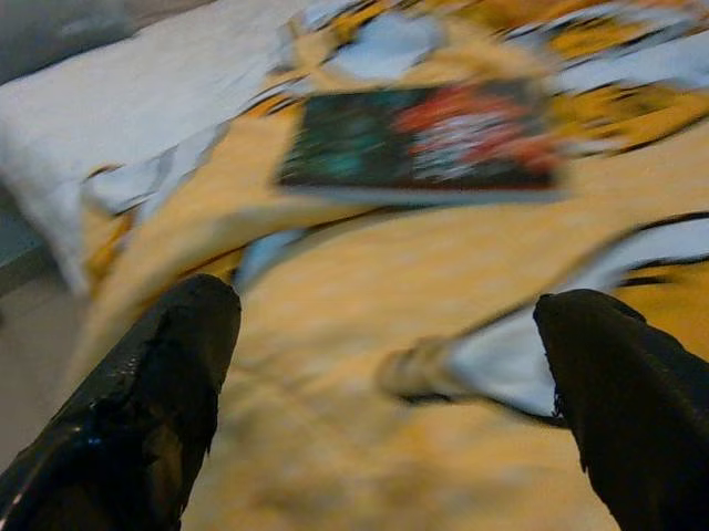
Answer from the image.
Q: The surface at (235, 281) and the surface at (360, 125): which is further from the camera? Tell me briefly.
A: The surface at (360, 125) is further away.
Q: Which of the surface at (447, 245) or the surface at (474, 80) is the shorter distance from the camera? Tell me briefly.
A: The surface at (447, 245).
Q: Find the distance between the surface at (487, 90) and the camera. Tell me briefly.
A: Somewhere near 379 mm.
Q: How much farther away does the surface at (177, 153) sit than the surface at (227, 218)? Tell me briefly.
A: 144 mm more distance.
